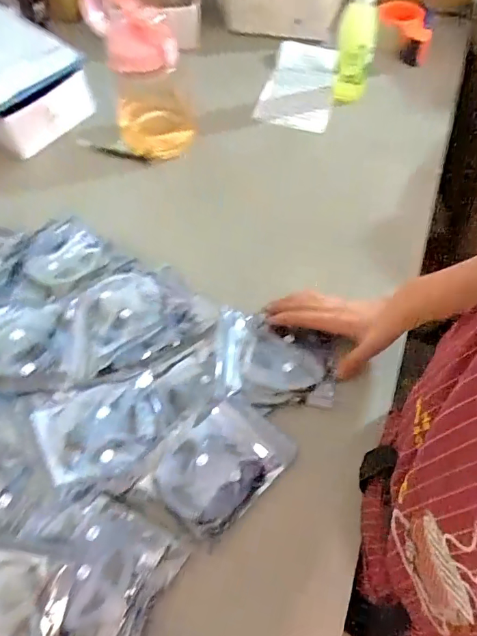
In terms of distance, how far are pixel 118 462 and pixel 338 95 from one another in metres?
0.718

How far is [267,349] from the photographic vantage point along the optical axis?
1.813ft

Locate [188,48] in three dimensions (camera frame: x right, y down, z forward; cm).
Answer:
(-9.1, -51.2, 92.5)

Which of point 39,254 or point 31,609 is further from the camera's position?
point 39,254

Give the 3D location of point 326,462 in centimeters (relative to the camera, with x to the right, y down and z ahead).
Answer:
(10.1, 16.7, 49.4)

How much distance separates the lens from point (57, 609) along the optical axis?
0.394 m

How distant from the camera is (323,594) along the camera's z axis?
1.456 feet

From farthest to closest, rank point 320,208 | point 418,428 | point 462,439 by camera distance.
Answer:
point 320,208 → point 418,428 → point 462,439

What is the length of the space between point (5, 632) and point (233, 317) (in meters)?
0.390

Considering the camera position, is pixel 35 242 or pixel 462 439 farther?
pixel 35 242

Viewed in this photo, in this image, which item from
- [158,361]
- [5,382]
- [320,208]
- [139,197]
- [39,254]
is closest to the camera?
[5,382]

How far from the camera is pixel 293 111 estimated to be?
822 mm

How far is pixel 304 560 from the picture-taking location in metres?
0.459

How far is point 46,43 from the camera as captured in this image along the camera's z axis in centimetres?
81.8

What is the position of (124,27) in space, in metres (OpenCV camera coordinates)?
(-0.145, -0.373, 0.636)

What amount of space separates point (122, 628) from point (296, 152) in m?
0.758

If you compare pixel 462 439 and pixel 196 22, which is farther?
pixel 196 22

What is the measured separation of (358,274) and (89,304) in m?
0.577

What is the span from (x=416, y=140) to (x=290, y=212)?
25.7cm

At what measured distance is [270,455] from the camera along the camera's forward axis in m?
0.490

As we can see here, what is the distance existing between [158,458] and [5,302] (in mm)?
285

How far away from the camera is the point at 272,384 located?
526 mm

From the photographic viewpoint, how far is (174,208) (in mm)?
843
